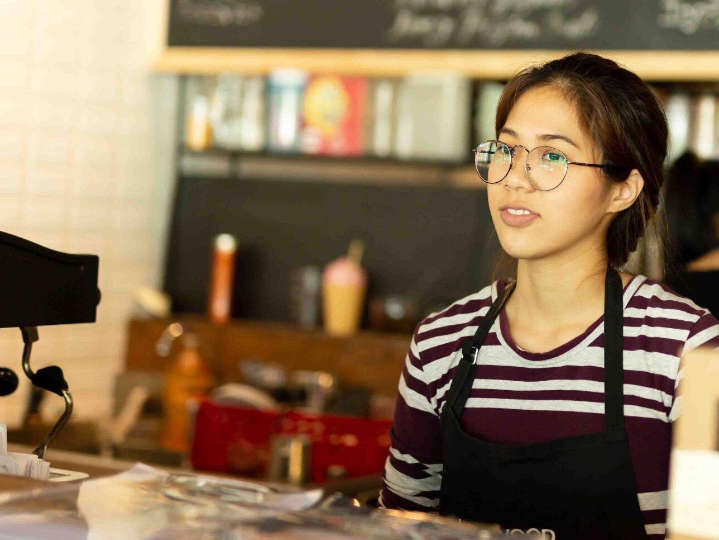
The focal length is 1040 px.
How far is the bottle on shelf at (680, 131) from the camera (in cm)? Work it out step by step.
Edge pixels: (676, 92), (676, 158)
True size ≈ 19.9 cm
Size in pixels = 158 − 92 = 66 px
Depth = focal length × true size ÷ size in pixels = 1040 × 19.9 ÷ 66 = 313.6 cm
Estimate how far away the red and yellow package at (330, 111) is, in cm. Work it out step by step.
Edge pixels: (336, 75), (336, 156)
True size ≈ 25.9 cm
Size in pixels = 156 − 75 = 81 px
Depth = focal length × true size ÷ size in pixels = 1040 × 25.9 ÷ 81 = 332.5 cm
